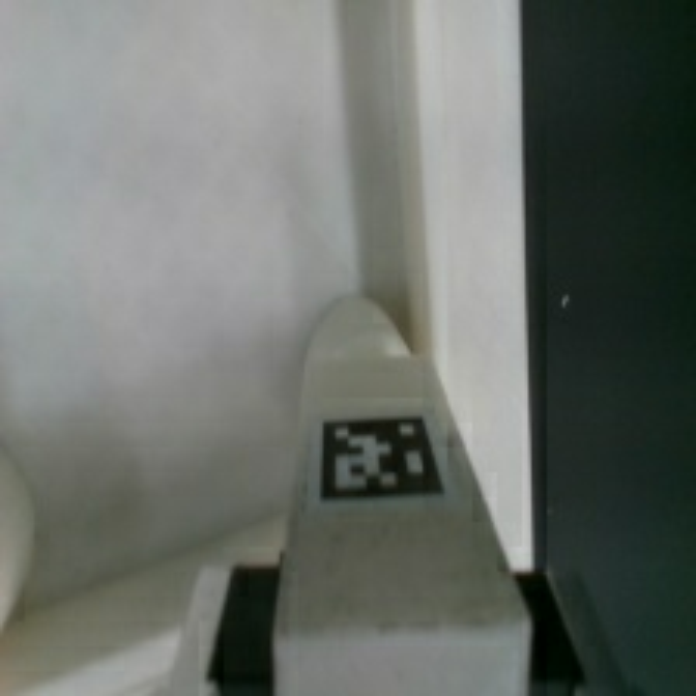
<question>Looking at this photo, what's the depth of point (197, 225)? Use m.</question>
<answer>Around 0.141 m</answer>
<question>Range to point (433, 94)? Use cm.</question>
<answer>Around 11.9 cm</answer>
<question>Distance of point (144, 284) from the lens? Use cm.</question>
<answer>Around 14.1 cm</answer>
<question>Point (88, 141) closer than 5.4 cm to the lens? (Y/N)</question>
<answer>N</answer>
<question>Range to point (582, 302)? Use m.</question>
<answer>Around 0.168 m</answer>
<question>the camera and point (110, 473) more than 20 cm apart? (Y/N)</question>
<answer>N</answer>
